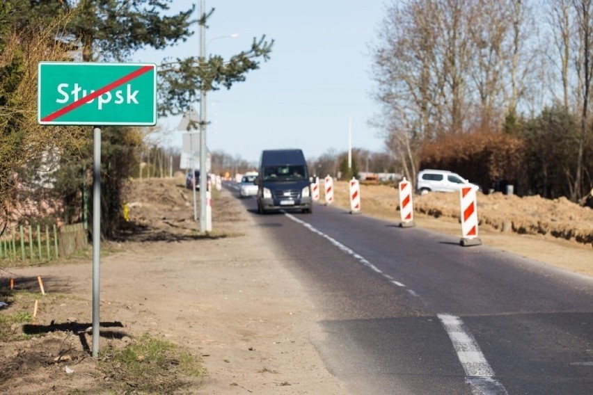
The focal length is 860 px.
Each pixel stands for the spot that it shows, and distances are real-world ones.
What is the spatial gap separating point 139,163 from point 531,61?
41427 millimetres

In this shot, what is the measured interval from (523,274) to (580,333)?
537cm

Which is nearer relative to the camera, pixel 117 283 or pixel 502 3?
pixel 117 283

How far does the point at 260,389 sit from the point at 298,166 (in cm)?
2997

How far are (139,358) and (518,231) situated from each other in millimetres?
19776

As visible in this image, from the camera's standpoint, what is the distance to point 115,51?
60.8 ft

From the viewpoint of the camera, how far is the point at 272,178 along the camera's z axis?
36.6 meters

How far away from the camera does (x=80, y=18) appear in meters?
15.0

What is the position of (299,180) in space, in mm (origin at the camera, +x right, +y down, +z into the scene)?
(133, -723, 36406)

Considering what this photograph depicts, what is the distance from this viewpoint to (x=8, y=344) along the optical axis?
7871mm

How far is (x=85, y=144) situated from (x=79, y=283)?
310 centimetres

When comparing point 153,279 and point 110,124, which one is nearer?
point 110,124

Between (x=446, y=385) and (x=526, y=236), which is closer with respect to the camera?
(x=446, y=385)

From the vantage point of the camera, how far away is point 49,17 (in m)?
12.6

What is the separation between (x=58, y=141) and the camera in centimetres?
1023

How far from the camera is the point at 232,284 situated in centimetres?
1412

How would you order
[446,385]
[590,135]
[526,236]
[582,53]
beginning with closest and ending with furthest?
[446,385], [526,236], [590,135], [582,53]

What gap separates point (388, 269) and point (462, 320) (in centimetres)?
544

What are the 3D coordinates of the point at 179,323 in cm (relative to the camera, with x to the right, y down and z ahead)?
(-137, 148, 1006)

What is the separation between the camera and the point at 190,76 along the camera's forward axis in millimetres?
18969

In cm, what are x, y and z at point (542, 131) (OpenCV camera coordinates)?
(1255, -336, 4378)

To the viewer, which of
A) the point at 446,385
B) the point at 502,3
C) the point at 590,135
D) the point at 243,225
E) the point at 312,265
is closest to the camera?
the point at 446,385

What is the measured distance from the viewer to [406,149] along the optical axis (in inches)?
2682
